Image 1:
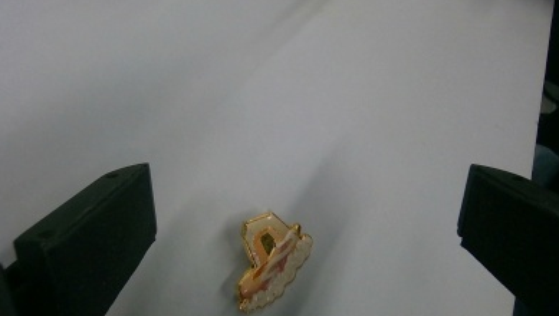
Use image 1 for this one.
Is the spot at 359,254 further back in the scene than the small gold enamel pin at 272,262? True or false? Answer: True.
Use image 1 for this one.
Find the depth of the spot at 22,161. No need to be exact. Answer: 11 centimetres.
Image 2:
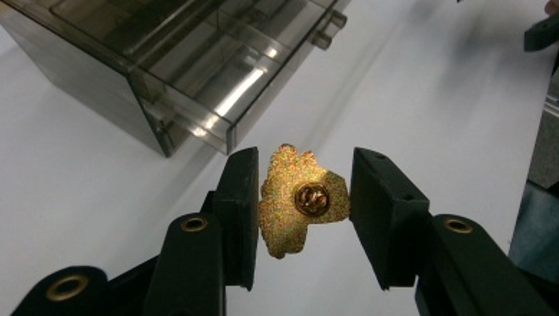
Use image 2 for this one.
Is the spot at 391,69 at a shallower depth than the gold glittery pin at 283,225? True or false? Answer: False.
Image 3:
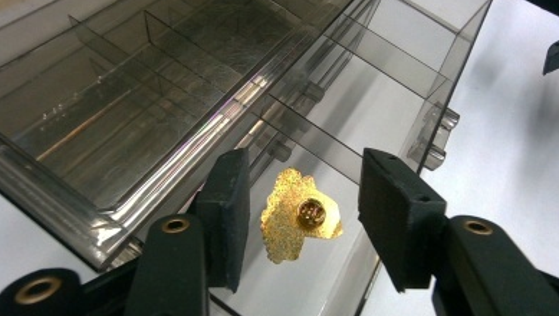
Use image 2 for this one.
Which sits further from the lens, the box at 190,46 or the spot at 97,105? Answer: The spot at 97,105.
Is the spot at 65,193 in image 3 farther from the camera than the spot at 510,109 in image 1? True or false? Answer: False.
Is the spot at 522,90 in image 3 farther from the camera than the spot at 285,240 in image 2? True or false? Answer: True.
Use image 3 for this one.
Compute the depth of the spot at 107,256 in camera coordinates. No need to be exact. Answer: 8 centimetres.
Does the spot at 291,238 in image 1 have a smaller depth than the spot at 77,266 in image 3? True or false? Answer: True.
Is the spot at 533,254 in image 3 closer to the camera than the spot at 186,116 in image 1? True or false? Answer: False.
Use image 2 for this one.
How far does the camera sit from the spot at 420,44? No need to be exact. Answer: 34 centimetres.
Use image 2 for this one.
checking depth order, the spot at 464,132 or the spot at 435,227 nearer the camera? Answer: The spot at 435,227.
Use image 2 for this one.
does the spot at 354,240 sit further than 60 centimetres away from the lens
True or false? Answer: False.
